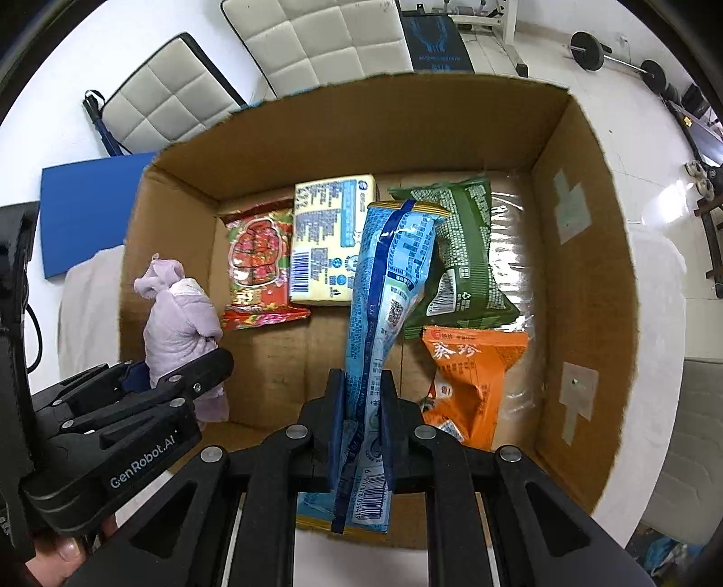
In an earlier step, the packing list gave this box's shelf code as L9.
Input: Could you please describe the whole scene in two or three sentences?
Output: A black gripper holds a long blue packet over an open cardboard box containing red, green and orange packets and a pale yellow and blue carton. Another black device with white lettering is at the left, next to a bundle of pale purple cloth. Pale quilted seats and exercise equipment can be seen in the background on a light tiled floor.
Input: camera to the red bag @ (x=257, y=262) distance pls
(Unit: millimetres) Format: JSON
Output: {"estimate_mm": 211}
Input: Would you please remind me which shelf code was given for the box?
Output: L9
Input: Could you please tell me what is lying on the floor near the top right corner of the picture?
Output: A barbell
